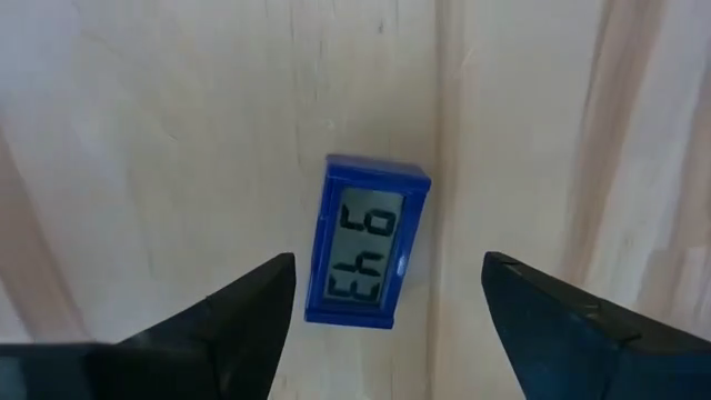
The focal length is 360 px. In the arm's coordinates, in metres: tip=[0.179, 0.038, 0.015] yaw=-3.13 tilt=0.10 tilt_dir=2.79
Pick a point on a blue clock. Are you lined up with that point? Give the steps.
Blue clock: at (367, 241)
Going straight down, the gripper lands at: (384, 245)
Gap right in the image ≈ -0.006 m
Gap up in the image ≈ 0.002 m
Image right, in the arm's axes = (cos(yaw), sin(yaw)) = (cos(-3.13), sin(-3.13)) = (-1.000, -0.012)
Image up, in the arm's axes = (-sin(yaw), cos(yaw)) = (0.012, -1.000)
Move = gap right * image right + gap up * image up = -0.006 * (-1.000, -0.012) + 0.002 * (0.012, -1.000) = (0.006, -0.002) m
New position = tip + move = (0.179, 0.038) + (0.006, -0.002) = (0.185, 0.036) m
Length of the move = sqrt(0.006^2 + (-0.002)^2) = 0.006 m
Lined up (within 0.02 m)? 0.006 < 0.02, so yes
